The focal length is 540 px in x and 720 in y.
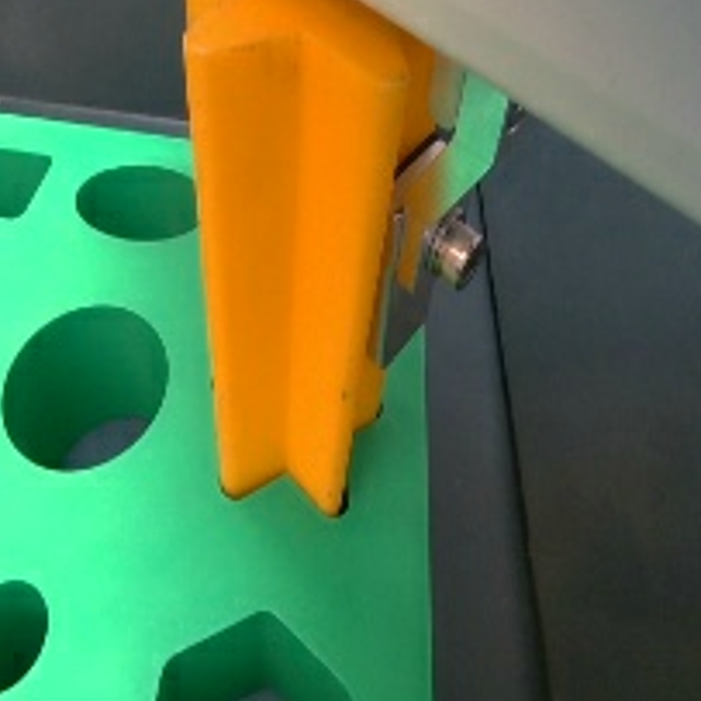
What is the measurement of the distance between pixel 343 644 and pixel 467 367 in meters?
0.153

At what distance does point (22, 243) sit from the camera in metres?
0.204

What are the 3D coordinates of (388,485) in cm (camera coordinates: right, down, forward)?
(1.1, 3.0, 16.3)

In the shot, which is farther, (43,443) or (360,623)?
(43,443)

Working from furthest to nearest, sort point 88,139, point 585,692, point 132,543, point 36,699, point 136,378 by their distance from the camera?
point 88,139
point 136,378
point 585,692
point 132,543
point 36,699

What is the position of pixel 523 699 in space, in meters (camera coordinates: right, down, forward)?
(0.061, 0.092, 0.190)

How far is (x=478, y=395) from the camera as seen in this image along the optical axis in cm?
25.8

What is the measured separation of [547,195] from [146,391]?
21.1 centimetres

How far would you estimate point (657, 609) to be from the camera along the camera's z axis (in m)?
0.175

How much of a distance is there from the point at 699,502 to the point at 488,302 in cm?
13.0

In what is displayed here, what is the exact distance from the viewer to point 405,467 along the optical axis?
0.166m

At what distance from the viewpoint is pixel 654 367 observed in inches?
8.23

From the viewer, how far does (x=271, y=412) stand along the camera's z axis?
14.0 centimetres

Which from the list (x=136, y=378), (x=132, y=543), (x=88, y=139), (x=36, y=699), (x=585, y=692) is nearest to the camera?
(x=36, y=699)

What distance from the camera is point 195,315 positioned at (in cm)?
19.6

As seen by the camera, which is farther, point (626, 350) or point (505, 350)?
point (505, 350)

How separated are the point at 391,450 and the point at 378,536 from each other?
0.025 meters

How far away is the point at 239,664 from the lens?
0.141m

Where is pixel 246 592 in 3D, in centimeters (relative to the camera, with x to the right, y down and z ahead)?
(-2.7, 4.7, 13.7)

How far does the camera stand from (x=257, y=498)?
153mm

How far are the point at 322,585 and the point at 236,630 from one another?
24 mm

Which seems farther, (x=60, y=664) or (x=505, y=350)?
(x=505, y=350)

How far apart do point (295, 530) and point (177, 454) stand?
0.148 ft
